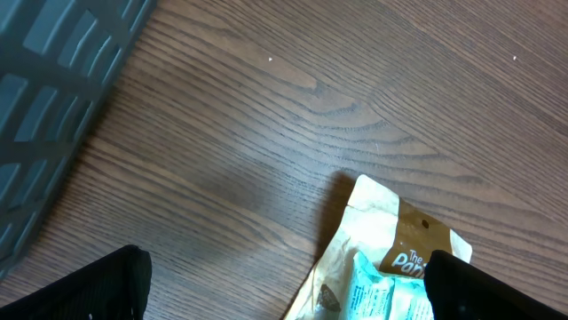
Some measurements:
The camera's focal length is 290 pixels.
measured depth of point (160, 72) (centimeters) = 22.2
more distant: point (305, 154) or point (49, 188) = point (305, 154)
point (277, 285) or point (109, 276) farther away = point (277, 285)
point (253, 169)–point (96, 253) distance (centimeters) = 13.6
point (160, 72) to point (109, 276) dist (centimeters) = 18.2
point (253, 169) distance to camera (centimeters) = 23.7
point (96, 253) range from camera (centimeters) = 21.8
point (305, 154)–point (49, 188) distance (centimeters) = 17.7
